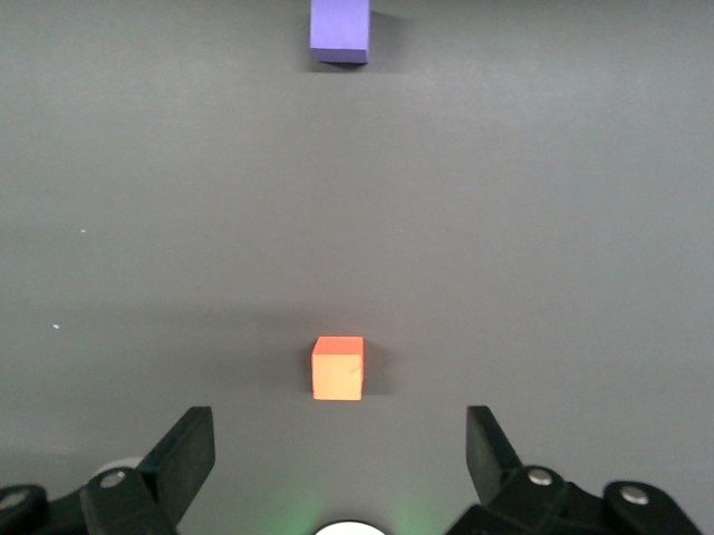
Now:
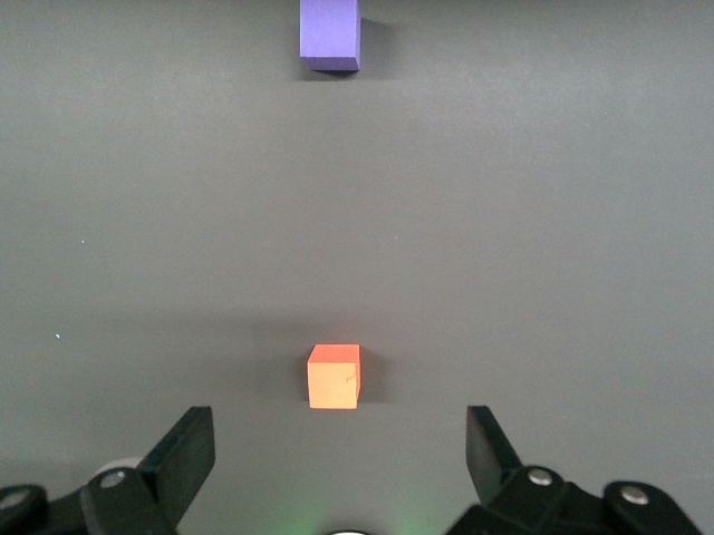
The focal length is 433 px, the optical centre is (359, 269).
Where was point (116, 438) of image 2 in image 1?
[115, 430]
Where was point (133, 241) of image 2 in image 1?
[135, 231]
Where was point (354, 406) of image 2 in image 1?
[358, 397]
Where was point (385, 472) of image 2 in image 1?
[386, 462]
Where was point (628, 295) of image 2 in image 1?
[627, 290]
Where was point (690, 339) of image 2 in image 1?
[684, 333]
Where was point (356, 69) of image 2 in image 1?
[365, 62]
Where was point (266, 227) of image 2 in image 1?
[271, 219]
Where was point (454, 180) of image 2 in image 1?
[460, 174]
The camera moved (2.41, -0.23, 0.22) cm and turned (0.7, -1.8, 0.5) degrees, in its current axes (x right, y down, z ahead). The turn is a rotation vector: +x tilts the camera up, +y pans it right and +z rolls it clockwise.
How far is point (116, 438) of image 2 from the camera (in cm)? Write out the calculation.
In image 1: (115, 430)
Lens distortion: small
Corrected for the turn = (115, 430) rotated by (-0.7, 1.8, -0.5) degrees = (133, 435)
Disparity in x = 133 - 116 = 17 px
Pixels from centre = 133 - 359 = -226 px
Depth = (focal length · move right - pixels from centre · move ahead) / disparity = (433 · 2.41 - (-226) · 0.22) / 17 = (1043.53 - (-49.72)) / 17 = 1093.25 / 17 = 64.3 cm
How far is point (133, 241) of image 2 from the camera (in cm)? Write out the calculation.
In image 1: (135, 231)
Lens distortion: small
Corrected for the turn = (135, 231) rotated by (-0.7, 1.8, -0.5) degrees = (152, 239)
Disparity in x = 152 - 133 = 19 px
Pixels from centre = 152 - 359 = -207 px
Depth = (focal length · move right - pixels from centre · move ahead) / disparity = (433 · 2.41 - (-207) · 0.22) / 19 = (1043.53 - (-45.54)) / 19 = 1089.07 / 19 = 57.3 cm
